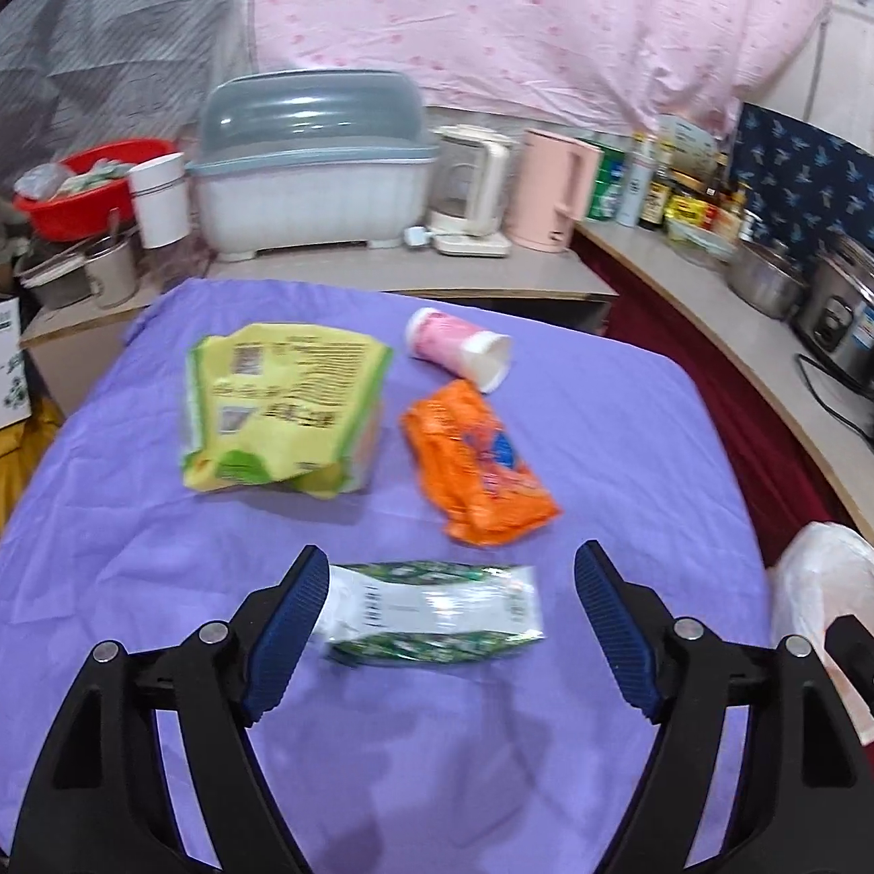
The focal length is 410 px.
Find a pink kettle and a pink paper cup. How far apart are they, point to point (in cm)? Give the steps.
Pink kettle: at (557, 168), depth ≈ 62.6 cm
Pink paper cup: at (475, 353), depth ≈ 33.5 cm
Offset in the image plane ≈ 46.1 cm
Depth offset = 62.6 - 33.5 = 29.1 cm
Total distance = sqrt(offset in the image plane^2 + depth offset^2) = sqrt(46.1^2 + 29.1^2) = 54.5 cm
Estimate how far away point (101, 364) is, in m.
0.49
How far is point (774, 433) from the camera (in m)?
0.47
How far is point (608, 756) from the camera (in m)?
0.18
